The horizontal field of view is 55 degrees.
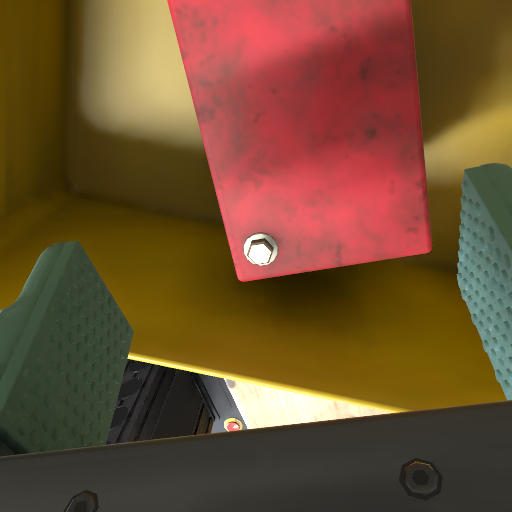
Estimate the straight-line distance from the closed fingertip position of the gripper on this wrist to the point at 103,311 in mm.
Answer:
48

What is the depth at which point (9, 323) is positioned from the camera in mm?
106

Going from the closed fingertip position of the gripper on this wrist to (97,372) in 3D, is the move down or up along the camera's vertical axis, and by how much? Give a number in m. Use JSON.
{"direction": "down", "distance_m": 0.028}

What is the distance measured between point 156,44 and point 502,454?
1.026 feet

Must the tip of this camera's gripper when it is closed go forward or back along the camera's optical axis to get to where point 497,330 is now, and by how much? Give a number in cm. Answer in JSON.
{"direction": "back", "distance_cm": 2.6}

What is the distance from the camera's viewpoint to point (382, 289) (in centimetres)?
30.5

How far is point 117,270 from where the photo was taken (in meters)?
0.266

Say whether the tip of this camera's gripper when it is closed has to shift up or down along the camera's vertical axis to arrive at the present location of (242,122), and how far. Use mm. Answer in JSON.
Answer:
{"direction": "up", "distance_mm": 56}

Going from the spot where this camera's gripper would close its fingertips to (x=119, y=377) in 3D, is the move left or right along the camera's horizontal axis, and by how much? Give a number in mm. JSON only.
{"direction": "left", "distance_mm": 42}

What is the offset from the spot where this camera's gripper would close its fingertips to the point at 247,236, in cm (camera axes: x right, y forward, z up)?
(-0.9, 8.8, 1.0)

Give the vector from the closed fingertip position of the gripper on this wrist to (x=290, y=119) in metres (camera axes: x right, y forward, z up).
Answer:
(0.009, 0.067, 0.057)

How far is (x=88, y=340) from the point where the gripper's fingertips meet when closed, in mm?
51

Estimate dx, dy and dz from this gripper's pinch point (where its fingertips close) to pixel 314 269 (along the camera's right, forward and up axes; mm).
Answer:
(22, 92, -5)

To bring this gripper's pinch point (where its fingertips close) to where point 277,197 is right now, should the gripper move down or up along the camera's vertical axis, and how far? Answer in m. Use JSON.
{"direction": "up", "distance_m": 0.027}

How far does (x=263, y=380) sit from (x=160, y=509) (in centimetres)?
14.5

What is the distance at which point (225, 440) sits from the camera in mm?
67

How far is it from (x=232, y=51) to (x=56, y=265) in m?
0.115

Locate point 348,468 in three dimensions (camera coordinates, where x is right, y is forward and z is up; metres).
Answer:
(0.011, 0.060, -0.026)

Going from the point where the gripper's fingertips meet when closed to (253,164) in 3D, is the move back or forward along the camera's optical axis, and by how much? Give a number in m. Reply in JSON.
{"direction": "forward", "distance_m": 0.075}

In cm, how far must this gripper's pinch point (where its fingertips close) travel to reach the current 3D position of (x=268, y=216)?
8.6
